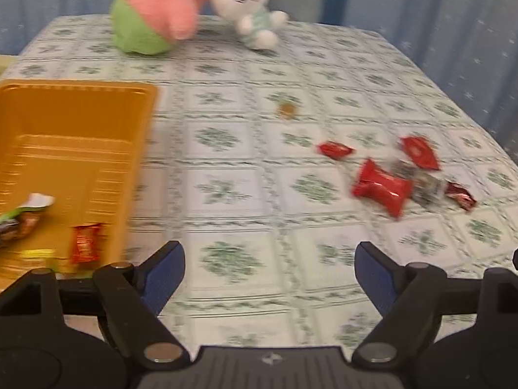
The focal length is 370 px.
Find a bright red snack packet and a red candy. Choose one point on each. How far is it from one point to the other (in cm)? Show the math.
Bright red snack packet: pixel (333, 150), depth ≈ 44.7 cm
Red candy: pixel (374, 183), depth ≈ 39.1 cm
Difference across the image ≈ 5.2 cm
Depth difference = 44.7 - 39.1 = 5.6 cm
Straight-line distance = sqrt(difference across the image^2 + depth difference^2) = sqrt(5.2^2 + 5.6^2) = 7.6 cm
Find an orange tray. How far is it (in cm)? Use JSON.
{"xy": [69, 142], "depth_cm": 39.6}
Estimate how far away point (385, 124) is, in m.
0.533
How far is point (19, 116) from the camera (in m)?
0.376
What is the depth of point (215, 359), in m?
0.059
